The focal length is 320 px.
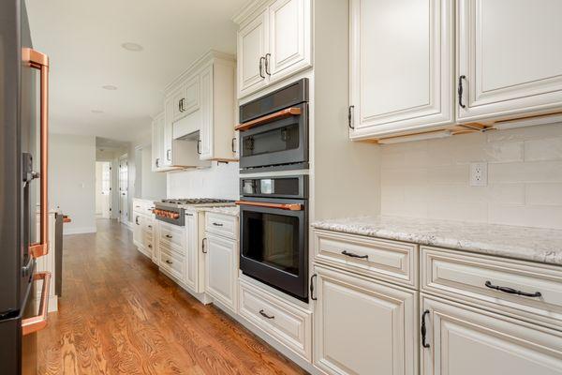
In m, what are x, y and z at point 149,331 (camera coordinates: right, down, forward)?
(-0.99, 1.08, 2.43)

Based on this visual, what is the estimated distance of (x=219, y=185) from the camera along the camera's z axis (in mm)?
4039

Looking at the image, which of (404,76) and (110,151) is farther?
(110,151)

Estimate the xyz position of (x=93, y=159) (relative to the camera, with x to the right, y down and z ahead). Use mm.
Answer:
(-4532, -667, 7773)

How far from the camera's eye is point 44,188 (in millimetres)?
1104

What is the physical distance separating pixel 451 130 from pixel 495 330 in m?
0.97

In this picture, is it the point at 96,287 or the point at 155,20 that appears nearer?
the point at 155,20

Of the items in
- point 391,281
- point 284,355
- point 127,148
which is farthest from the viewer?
point 127,148

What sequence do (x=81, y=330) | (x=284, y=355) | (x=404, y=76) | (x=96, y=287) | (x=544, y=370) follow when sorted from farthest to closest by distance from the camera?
(x=96, y=287) > (x=81, y=330) > (x=284, y=355) > (x=404, y=76) > (x=544, y=370)

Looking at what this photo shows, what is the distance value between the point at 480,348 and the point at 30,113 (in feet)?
5.79

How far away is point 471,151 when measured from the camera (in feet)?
5.59

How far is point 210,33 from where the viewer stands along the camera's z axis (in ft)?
8.98

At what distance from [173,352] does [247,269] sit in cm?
71

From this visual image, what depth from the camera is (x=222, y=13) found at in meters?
2.43

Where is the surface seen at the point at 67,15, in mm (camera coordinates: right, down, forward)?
(-1592, -1284, 2406)

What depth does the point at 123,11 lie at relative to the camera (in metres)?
2.36

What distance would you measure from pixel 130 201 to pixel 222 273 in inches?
279

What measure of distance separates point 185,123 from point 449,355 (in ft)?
11.2

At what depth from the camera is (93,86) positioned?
13.4 ft

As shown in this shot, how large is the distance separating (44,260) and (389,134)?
299 cm

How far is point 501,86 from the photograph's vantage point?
1.32 meters

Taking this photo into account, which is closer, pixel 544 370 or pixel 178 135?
pixel 544 370

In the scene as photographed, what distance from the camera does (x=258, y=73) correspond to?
2193 mm
